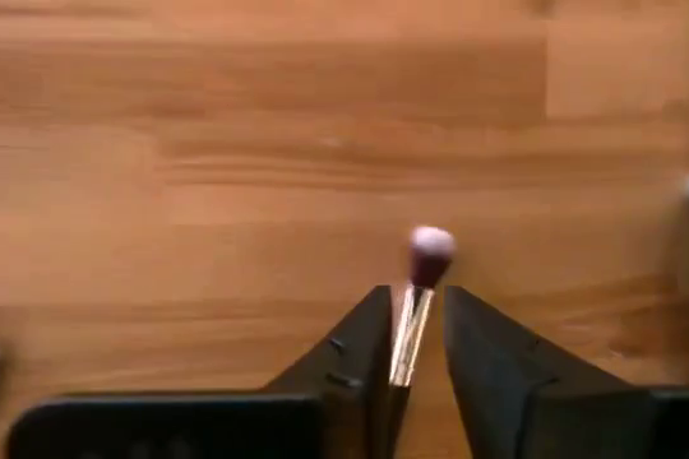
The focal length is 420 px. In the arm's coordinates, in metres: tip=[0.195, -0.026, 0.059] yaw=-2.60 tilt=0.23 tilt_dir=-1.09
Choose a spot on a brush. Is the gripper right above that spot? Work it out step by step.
Brush: at (417, 306)
Going straight down, the gripper lands at: (405, 250)
Offset right in the image ~ 0.006 m
Offset up in the image ~ -0.026 m
Image right, in the arm's axes = (cos(yaw), sin(yaw)) = (cos(-2.60), sin(-2.60)) = (-0.857, -0.516)
Image up, in the arm's axes = (-sin(yaw), cos(yaw)) = (0.516, -0.857)
Move = offset right * image right + offset up * image up = 0.006 * (-0.857, -0.516) + (-0.026) * (0.516, -0.857) = (-0.019, 0.019) m
New position = tip + move = (0.195, -0.026) + (-0.019, 0.019) = (0.176, -0.007) m
Length of the move = sqrt((-0.019)**2 + 0.019**2) = 0.027 m
Lined up (within 0.02 m)? 0.027 >= 0.02, so no
